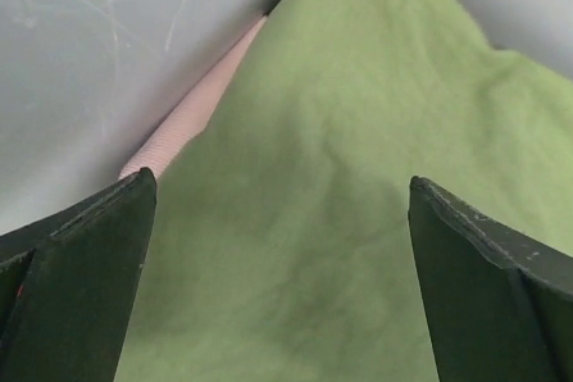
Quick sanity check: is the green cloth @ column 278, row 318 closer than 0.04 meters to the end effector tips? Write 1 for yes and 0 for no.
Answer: 0
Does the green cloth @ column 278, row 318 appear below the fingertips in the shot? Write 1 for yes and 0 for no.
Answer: 1
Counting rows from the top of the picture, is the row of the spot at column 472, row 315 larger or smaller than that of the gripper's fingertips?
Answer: larger
